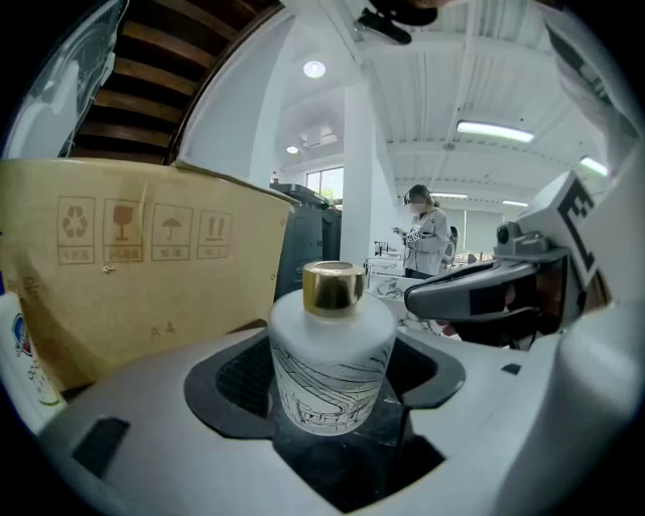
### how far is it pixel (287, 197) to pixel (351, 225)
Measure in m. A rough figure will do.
I'd say 0.95 m.

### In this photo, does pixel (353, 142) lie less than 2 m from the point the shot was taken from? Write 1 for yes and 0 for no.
1

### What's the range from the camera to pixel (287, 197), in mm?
Close to 301 mm.

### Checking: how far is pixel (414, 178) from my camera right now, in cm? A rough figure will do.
About 371 cm from the camera.

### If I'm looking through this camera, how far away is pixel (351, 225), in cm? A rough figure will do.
It's 119 cm away.

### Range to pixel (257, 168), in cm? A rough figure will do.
It's roughly 47 cm from the lens.

